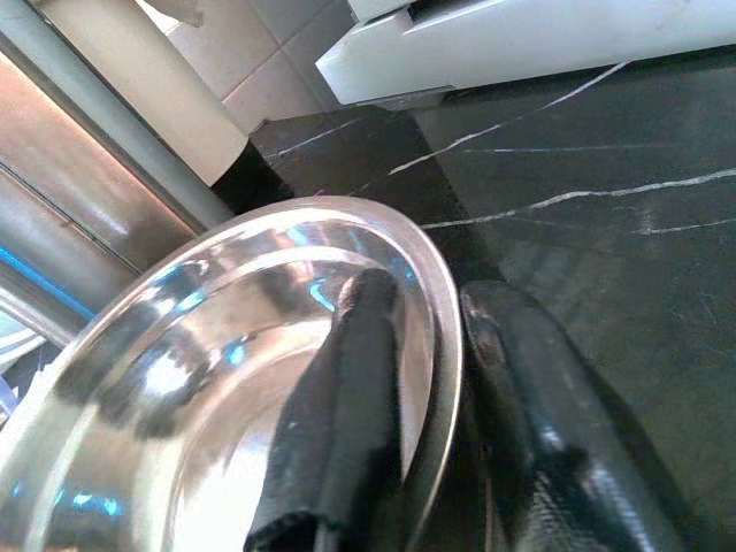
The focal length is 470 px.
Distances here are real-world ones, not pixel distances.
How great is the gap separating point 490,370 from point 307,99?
0.53m

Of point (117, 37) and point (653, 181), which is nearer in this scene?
point (653, 181)

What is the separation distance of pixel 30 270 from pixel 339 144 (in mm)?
215

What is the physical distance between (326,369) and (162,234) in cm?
19.2

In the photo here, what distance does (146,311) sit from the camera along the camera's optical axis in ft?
0.60

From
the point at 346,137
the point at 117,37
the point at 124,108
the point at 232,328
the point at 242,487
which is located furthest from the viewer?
the point at 346,137

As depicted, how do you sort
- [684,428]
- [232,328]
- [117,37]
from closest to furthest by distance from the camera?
[684,428]
[232,328]
[117,37]

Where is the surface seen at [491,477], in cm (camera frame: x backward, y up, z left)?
(-7.3, -3.4, -2.0)

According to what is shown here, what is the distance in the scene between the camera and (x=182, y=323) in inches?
7.26

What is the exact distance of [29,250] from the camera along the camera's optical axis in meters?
0.21

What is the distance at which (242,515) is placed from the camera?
0.14 m

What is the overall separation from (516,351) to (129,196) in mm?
208

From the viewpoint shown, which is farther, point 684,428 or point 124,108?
point 124,108

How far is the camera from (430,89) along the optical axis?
0.37 m

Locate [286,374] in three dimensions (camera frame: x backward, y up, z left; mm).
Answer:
(-164, -38, 29)

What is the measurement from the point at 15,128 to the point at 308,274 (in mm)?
142

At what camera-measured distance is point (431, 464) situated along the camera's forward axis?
0.07m

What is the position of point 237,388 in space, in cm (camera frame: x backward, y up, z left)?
(-17.4, -4.5, 5.0)

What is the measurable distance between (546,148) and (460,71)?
167mm

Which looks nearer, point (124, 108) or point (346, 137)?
point (124, 108)

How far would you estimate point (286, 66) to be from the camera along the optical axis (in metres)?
0.53

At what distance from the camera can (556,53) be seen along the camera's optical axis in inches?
10.90

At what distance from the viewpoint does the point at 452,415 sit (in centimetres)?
7.5
